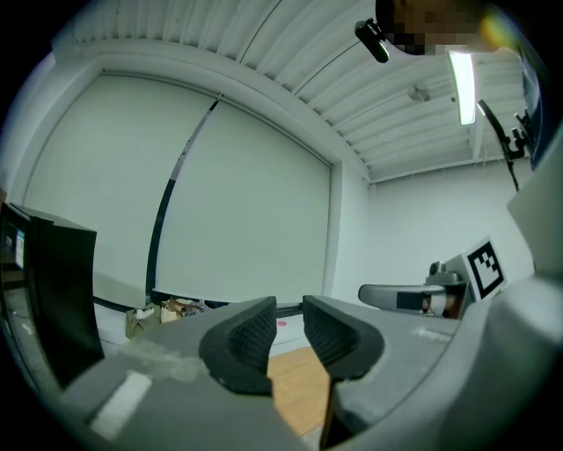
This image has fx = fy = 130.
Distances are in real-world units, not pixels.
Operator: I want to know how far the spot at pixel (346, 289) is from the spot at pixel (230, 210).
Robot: around 63.9 in
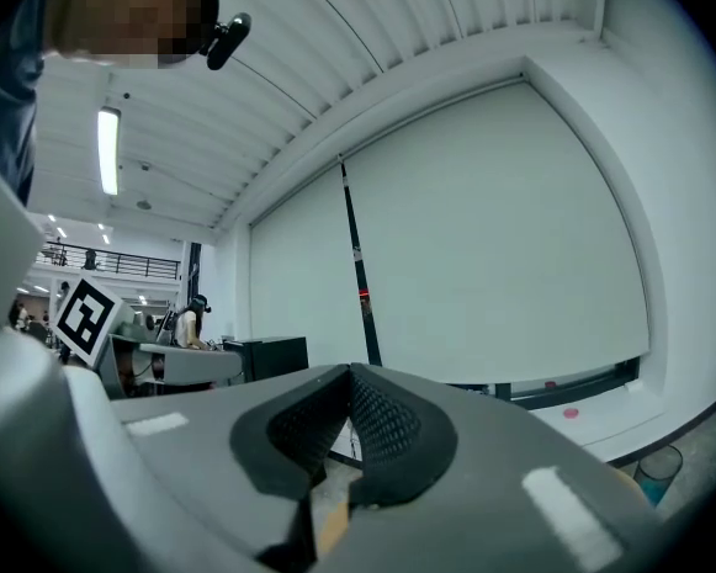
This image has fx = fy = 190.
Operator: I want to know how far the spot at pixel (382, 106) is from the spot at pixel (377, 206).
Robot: around 29.8 in
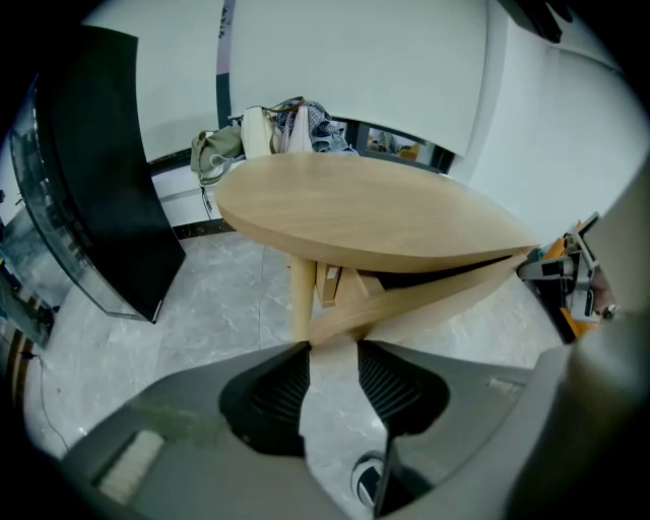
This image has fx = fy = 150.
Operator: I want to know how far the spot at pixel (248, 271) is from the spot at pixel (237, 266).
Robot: around 2.8 in
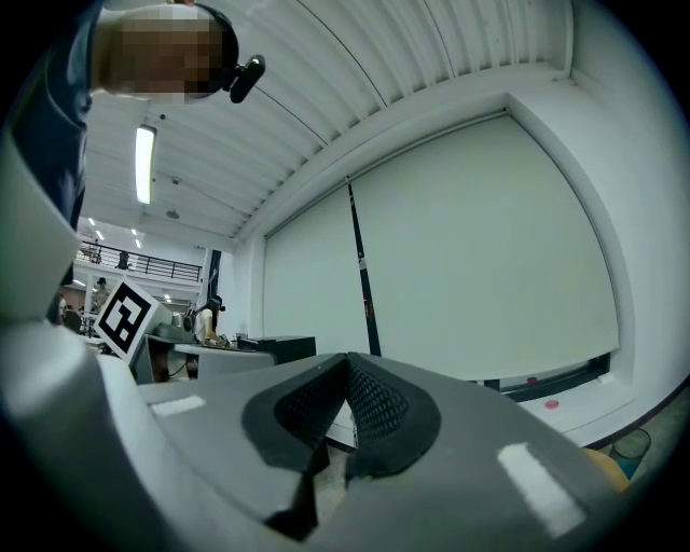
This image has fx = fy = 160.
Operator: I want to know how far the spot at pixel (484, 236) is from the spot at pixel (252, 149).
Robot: around 86.0 in
